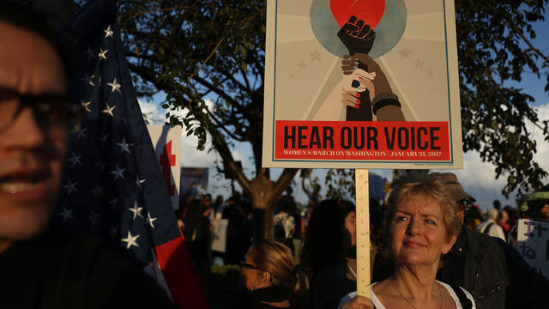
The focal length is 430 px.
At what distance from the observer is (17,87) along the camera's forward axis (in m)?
0.73

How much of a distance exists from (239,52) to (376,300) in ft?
14.2

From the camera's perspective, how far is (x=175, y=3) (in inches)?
331

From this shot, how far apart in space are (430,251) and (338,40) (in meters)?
1.34

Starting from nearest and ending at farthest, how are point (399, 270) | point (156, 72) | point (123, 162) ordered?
point (123, 162) → point (399, 270) → point (156, 72)

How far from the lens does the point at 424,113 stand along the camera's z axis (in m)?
2.55

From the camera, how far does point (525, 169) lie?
24.1 ft

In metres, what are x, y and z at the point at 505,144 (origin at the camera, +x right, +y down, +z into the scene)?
(4.20, -0.18, 7.86)

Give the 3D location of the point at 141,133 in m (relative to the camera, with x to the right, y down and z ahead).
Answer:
(-0.68, -0.11, 2.21)

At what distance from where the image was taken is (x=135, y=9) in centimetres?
771

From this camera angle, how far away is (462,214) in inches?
128

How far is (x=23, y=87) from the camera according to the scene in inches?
29.1

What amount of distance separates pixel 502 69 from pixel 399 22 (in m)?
5.82

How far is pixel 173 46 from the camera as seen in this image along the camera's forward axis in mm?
7633

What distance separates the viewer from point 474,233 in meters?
3.13

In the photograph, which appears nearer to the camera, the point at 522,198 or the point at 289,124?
the point at 289,124

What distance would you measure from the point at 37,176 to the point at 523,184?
845 cm

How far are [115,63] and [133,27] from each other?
5.71 m

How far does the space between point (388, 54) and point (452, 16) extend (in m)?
0.46

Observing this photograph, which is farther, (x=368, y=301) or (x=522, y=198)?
(x=522, y=198)

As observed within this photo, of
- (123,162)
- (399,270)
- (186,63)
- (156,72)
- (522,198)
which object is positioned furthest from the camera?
(156,72)

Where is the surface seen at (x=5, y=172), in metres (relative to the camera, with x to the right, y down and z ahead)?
(-0.43, 0.03, 0.69)

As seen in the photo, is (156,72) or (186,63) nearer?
(186,63)
